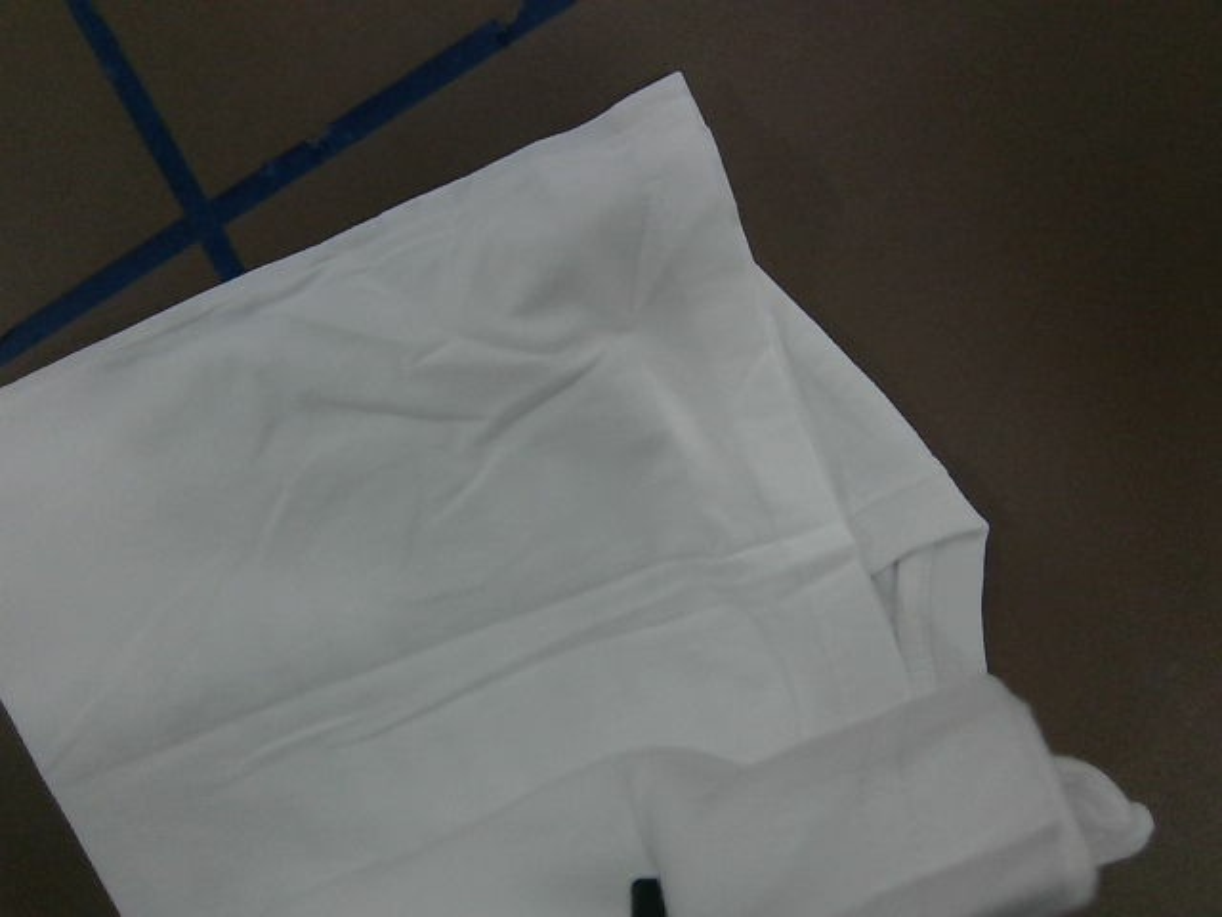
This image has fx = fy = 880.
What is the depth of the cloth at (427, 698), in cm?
33.2
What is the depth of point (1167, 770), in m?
0.293
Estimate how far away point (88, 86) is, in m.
0.311
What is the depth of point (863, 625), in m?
0.298
